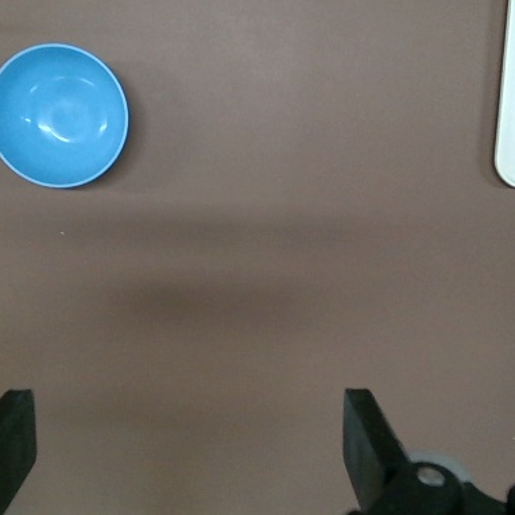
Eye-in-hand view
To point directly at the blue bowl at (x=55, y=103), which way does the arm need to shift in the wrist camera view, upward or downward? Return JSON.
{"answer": "up"}
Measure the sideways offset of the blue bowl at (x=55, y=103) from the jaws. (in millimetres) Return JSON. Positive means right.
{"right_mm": -160}
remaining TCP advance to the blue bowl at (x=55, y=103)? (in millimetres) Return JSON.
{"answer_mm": 374}
